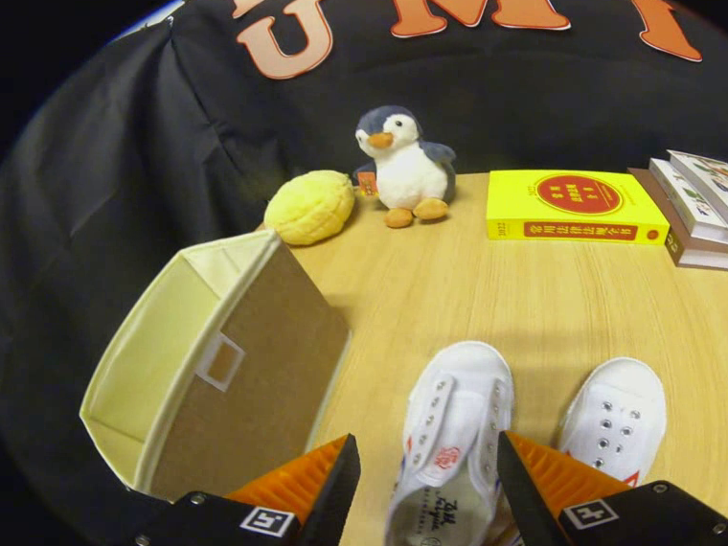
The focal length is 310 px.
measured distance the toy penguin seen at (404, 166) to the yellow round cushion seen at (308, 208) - 171 millimeters.
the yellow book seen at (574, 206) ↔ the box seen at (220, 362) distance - 449 millimeters.
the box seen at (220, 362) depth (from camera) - 193 millimeters.
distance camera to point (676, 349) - 180 millimeters.
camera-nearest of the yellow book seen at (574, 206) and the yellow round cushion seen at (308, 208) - The yellow book.
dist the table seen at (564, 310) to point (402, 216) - 300 millimeters.
